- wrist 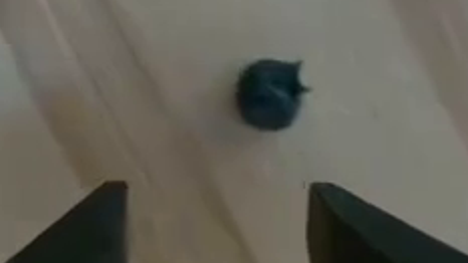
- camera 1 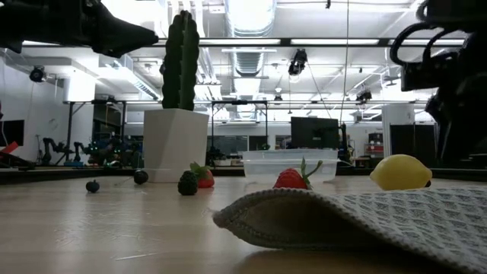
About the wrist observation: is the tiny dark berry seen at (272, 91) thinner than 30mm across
yes
